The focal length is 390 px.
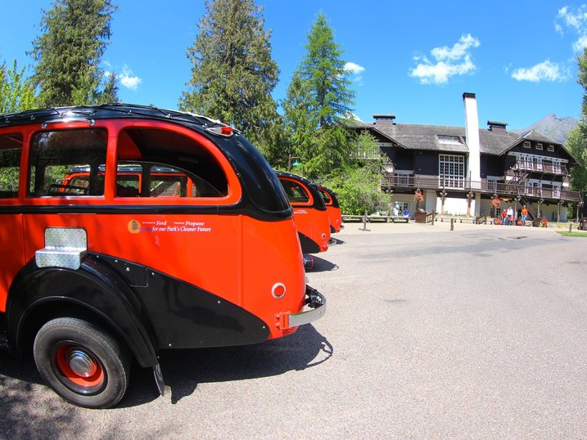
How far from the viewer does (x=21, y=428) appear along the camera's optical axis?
271 cm

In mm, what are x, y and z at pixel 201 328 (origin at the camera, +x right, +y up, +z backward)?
(-719, -848, -3023)

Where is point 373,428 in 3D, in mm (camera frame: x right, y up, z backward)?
(586, -1532, -2857)

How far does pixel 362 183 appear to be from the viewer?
30068 millimetres

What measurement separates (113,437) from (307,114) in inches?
1330

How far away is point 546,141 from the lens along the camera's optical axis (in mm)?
50017

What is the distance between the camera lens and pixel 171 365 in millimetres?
3758

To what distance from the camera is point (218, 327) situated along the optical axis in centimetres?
305

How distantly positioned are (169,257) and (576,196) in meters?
57.5

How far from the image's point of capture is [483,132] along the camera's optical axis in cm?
5197

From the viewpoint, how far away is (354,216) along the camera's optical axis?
2584 cm

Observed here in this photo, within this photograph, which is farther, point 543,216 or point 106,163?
point 543,216

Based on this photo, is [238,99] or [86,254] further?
[238,99]

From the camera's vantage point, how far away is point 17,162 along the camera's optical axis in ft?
10.9

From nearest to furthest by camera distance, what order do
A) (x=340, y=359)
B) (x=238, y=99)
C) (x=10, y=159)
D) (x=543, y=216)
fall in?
(x=10, y=159)
(x=340, y=359)
(x=238, y=99)
(x=543, y=216)

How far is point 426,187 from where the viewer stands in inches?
1797

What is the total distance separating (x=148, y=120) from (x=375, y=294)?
5.11 metres

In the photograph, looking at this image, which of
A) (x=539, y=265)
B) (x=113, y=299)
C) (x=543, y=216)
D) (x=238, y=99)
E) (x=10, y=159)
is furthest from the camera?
(x=543, y=216)

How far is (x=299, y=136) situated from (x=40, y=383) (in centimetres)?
3272

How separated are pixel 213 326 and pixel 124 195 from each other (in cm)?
128

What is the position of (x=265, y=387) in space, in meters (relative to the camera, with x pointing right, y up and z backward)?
(-0.25, -1.48, -3.44)

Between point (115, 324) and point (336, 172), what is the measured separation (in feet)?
104

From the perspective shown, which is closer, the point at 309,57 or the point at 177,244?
the point at 177,244
